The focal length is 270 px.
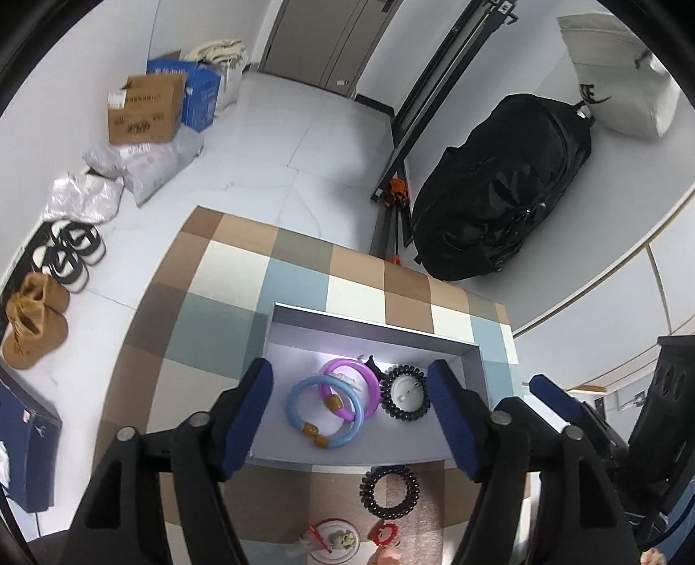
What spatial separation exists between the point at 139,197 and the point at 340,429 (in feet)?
2.931

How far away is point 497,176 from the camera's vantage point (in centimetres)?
38.7

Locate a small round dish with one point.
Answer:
(334, 538)

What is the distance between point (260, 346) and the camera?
0.211 metres

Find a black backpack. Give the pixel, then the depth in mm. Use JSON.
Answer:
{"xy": [496, 193], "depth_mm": 402}

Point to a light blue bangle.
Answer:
[305, 392]

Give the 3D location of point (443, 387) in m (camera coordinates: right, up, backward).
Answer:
(0.035, -0.037, -0.090)

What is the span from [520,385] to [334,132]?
155.2cm

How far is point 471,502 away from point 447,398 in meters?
0.221

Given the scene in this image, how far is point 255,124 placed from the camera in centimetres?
119.2

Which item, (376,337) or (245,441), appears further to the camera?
(376,337)

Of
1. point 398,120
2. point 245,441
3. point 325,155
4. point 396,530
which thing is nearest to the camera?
point 245,441

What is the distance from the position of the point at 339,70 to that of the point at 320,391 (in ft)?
7.939

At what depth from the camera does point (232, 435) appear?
6.5 cm

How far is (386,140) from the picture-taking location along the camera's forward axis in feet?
5.427

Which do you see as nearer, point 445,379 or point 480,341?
point 445,379

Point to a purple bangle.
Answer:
[371,386]

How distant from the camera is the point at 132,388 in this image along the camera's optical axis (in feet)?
0.476

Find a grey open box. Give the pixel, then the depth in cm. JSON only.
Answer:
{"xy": [371, 325], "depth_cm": 19.0}

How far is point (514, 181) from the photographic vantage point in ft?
1.208

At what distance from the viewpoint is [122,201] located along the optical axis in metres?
0.660

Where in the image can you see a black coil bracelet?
(405, 394)

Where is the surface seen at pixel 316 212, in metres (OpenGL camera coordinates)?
(-0.112, 0.257, -0.978)
